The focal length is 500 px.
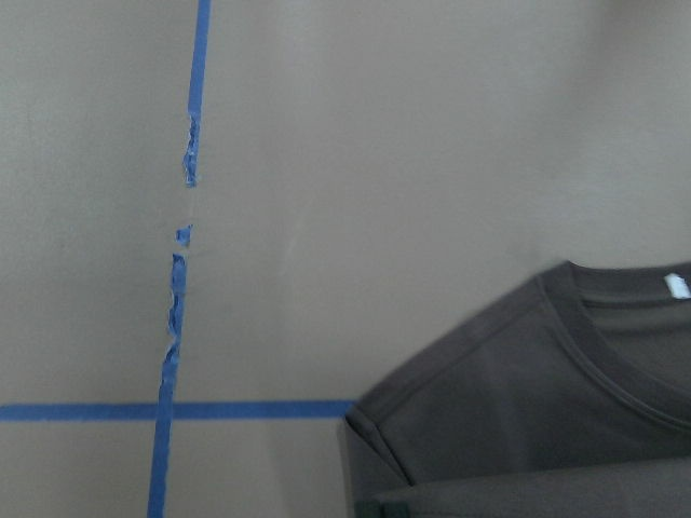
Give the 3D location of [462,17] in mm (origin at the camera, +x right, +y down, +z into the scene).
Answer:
(87, -182, 374)

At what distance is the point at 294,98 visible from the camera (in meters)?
0.36

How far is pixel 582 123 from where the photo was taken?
0.34m

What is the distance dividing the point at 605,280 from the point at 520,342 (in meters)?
0.07

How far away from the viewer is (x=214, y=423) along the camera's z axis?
29.2 cm

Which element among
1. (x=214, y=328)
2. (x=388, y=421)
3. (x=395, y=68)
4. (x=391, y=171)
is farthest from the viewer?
(x=395, y=68)

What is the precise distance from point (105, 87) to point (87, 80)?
0.02 m

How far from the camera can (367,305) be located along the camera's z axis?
30.9 cm

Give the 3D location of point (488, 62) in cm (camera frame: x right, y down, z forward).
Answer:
(10.2, -14.4, 36.0)

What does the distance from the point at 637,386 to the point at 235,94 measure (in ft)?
1.05

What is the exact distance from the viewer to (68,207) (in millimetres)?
342

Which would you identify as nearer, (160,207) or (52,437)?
(52,437)

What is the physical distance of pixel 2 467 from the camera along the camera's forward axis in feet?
0.95

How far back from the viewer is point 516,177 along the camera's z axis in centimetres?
33.1

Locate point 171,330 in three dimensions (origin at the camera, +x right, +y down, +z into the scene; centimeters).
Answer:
(-10.8, 4.3, 31.1)

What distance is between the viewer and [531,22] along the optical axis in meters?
0.37

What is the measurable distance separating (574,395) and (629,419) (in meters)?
0.03

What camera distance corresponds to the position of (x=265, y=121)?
35.5cm

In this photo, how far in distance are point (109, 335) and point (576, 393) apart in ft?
0.92

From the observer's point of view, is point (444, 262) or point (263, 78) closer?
point (444, 262)

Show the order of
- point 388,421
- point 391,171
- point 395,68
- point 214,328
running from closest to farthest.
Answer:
point 388,421, point 214,328, point 391,171, point 395,68

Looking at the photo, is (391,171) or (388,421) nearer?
(388,421)

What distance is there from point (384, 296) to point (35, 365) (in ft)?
0.72
